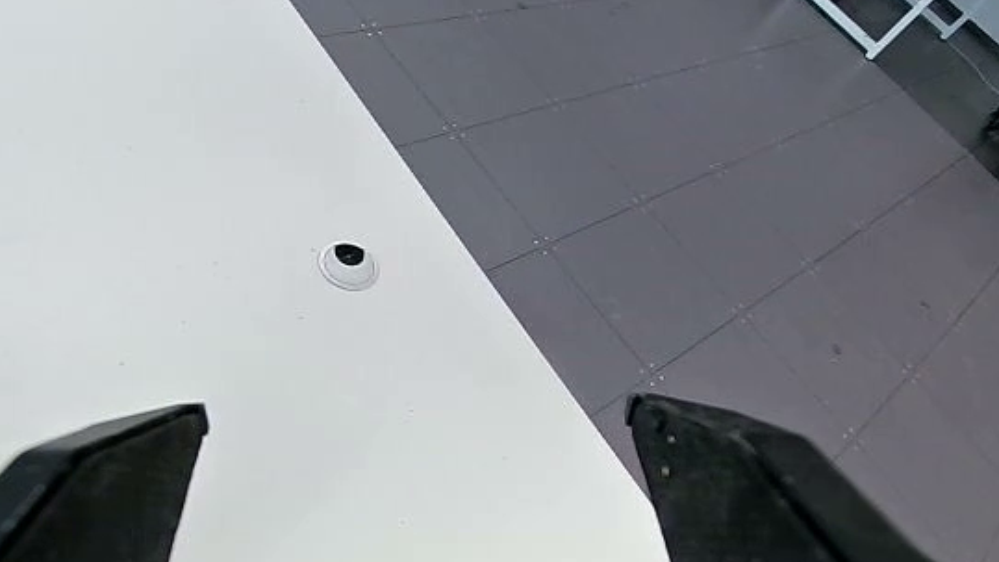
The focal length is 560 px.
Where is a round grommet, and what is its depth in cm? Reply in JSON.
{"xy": [345, 264], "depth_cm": 52.3}
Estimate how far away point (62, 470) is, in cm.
6.6
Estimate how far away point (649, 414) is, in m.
0.10
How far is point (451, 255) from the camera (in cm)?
56.3
